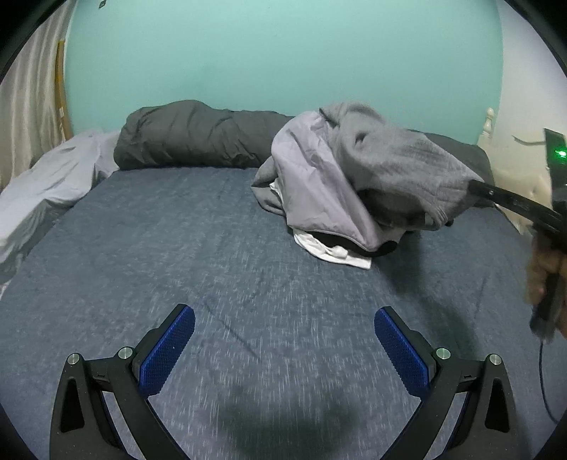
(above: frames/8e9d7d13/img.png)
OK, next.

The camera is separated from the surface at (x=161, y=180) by 62.6cm.
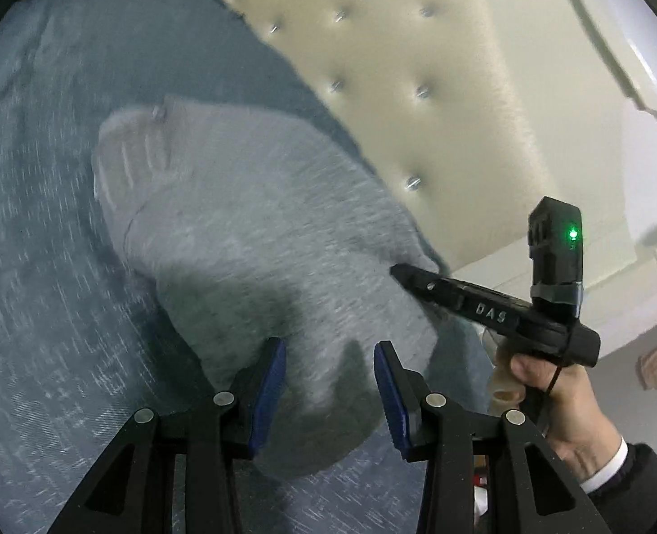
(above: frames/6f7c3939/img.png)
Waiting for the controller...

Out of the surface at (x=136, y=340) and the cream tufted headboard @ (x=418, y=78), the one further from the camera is the cream tufted headboard @ (x=418, y=78).
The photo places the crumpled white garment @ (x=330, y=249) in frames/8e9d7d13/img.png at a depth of 44.9cm.
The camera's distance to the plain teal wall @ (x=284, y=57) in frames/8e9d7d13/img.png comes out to 70.8cm.
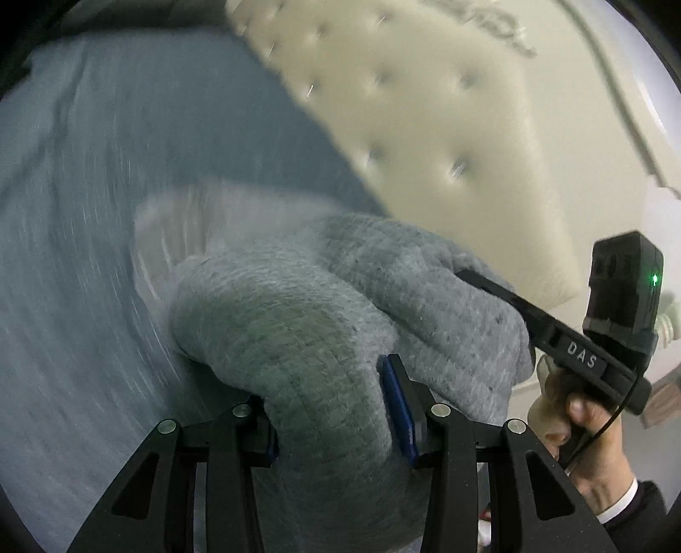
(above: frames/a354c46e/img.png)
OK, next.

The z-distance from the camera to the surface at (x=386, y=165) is 37.8cm.
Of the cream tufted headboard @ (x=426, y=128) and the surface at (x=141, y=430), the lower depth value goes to the surface at (x=141, y=430).
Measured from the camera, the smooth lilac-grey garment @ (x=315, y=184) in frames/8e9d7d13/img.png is 44.2cm away.
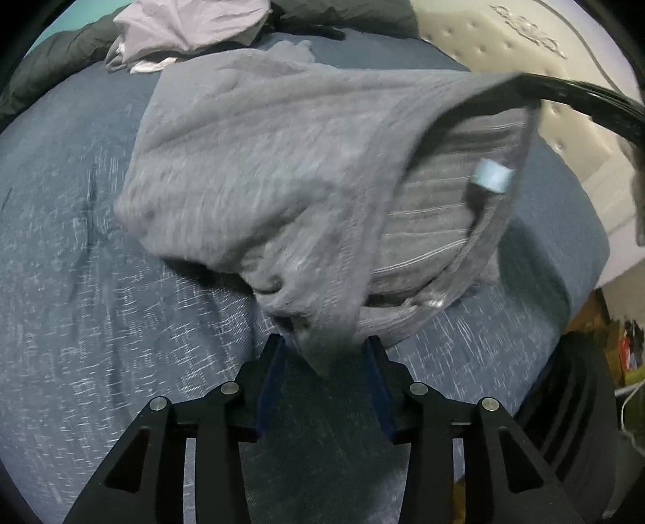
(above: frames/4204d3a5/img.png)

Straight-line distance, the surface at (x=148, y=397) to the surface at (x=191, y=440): 4.1cm.
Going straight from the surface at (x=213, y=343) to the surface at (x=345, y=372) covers 8.8cm.
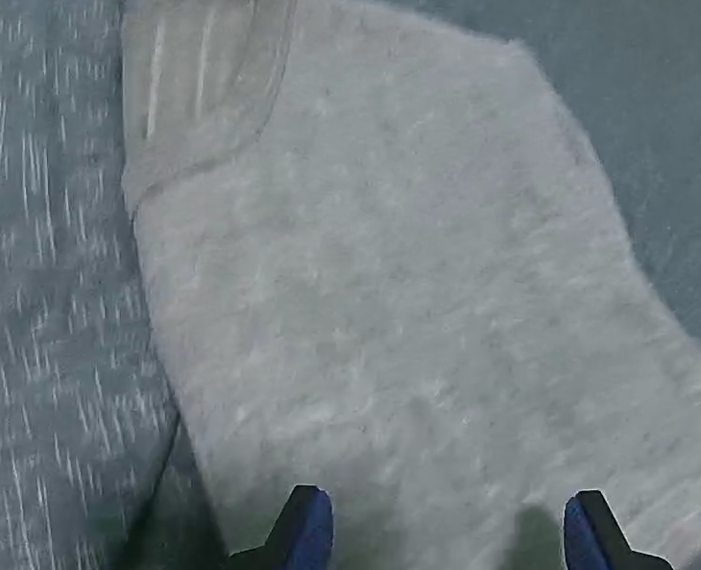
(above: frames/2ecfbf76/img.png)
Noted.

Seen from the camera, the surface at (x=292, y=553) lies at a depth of 9.1cm.
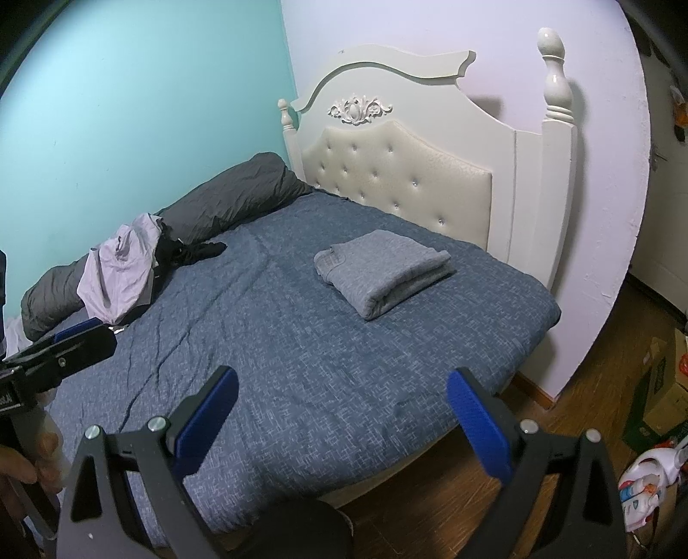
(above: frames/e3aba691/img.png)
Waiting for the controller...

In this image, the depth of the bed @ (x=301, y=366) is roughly 45.1cm.
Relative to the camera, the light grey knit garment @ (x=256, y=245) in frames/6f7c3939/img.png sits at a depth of 14.2cm.
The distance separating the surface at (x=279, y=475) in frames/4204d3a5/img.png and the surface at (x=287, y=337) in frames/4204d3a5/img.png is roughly 9.5cm.
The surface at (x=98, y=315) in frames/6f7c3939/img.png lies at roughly 11.2cm from the camera.
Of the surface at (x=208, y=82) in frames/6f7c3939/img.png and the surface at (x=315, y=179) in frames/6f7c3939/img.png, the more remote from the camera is the surface at (x=208, y=82) in frames/6f7c3939/img.png.
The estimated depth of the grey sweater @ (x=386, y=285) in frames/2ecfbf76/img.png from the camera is 21.1cm.
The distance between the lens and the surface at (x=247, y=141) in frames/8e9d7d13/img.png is 68.0cm.
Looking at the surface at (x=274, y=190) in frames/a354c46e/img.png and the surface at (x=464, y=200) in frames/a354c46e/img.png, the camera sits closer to the surface at (x=274, y=190) in frames/a354c46e/img.png.
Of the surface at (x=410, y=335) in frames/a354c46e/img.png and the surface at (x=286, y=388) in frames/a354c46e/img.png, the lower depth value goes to the surface at (x=286, y=388) in frames/a354c46e/img.png.
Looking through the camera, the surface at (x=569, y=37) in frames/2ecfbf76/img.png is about 43.6cm away.
